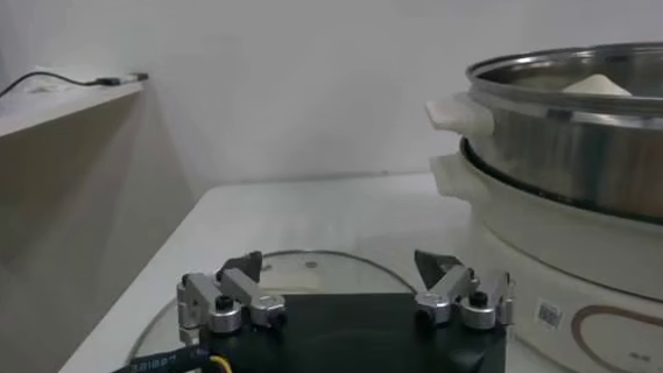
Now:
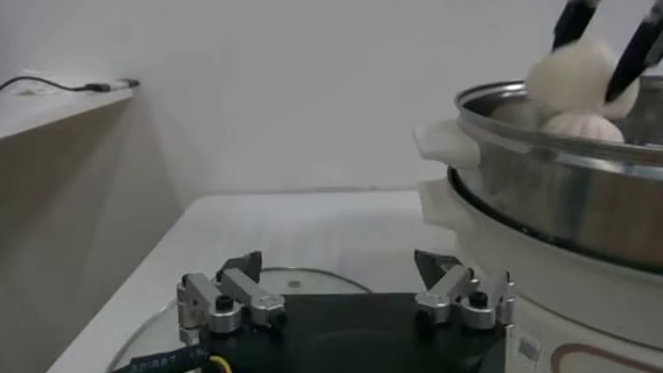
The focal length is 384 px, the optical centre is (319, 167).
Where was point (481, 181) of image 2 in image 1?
[496, 149]
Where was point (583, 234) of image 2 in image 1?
[602, 194]
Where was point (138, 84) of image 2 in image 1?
[147, 77]
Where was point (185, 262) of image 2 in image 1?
[201, 249]
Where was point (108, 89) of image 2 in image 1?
[118, 82]
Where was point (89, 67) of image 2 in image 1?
[97, 60]
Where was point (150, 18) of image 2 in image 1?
[156, 9]
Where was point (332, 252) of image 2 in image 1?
[346, 234]
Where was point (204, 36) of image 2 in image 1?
[210, 26]
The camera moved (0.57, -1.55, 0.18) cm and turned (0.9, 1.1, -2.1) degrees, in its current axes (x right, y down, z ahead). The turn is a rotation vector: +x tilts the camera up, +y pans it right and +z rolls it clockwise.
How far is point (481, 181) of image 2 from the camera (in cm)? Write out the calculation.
Match in image 1: (496, 149)
Lens distortion: small
Corrected for the turn = (496, 149) rotated by (-0.9, -1.1, 2.1) degrees = (487, 161)
Disparity in y = 161 - 181 = -20 px
Pixels from centre = 161 - 167 = -6 px
Depth = (focal length * move down - pixels from centre * move ahead) / disparity = (384 * (-1.55) - (-6) * 0.18) / (-20) = (-595.2 - (-1.08)) / (-20) = -594.12 / (-20) = 29.7 cm
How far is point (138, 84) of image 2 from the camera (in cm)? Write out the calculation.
Match in image 1: (147, 77)
Lens distortion: small
Corrected for the turn = (147, 77) rotated by (-0.9, -1.1, 2.1) degrees = (142, 76)
Disparity in y = 76 - 84 = -8 px, too small to triangulate
Depth by eye ≈ 68.5 cm
